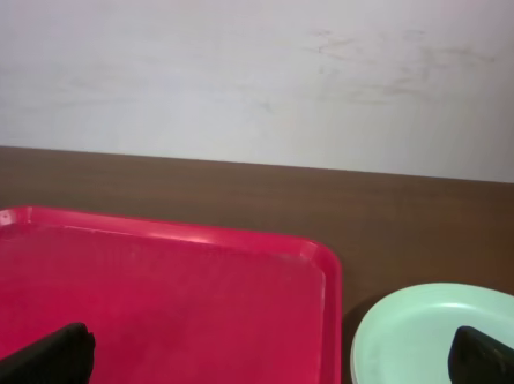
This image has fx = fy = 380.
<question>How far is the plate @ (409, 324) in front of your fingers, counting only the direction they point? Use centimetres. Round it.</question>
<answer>17 cm</answer>
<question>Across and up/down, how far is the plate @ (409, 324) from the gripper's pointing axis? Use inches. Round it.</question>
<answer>right 5 in, then down 6 in</answer>
